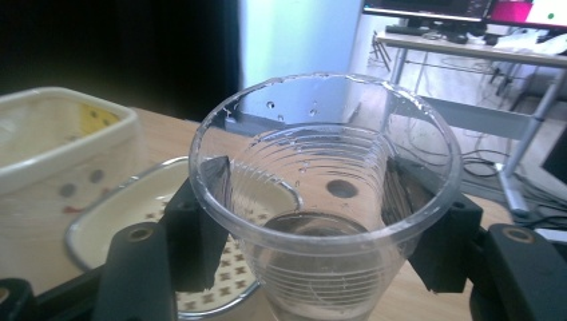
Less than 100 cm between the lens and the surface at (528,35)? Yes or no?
no
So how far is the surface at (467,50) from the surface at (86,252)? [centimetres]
157.0 cm
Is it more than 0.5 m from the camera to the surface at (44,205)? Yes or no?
no
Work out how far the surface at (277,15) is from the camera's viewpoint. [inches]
68.2 in
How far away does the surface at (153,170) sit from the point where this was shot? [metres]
0.256 m
